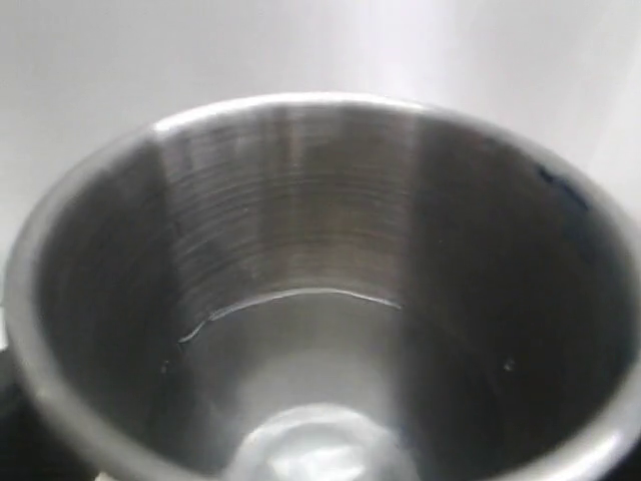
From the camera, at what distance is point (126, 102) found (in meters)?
0.173

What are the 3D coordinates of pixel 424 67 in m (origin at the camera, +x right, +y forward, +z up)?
(0.040, 0.189, 0.057)

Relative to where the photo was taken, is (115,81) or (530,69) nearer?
(115,81)

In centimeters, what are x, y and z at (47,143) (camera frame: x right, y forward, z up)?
(-9.6, 17.6, 2.6)

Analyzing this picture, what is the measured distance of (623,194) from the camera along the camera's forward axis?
25.5cm

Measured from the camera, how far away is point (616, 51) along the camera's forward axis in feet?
0.664

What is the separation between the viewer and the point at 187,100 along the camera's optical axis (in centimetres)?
17.7

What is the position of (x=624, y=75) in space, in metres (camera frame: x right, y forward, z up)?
(0.129, 0.210, 0.060)

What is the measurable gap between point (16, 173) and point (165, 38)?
76 millimetres

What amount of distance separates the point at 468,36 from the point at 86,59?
134mm

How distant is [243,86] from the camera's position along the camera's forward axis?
0.585 ft

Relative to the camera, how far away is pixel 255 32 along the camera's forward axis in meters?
0.167

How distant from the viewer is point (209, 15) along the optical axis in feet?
0.529

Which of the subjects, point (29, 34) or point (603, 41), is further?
point (603, 41)

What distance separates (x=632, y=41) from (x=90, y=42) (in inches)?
8.05

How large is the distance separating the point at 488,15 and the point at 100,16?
0.435 feet

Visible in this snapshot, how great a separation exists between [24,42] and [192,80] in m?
0.051

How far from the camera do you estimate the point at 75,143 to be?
179 mm

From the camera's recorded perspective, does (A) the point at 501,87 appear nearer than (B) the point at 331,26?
No

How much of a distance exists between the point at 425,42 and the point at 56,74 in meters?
0.127

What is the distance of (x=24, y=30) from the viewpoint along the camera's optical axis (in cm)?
15.2
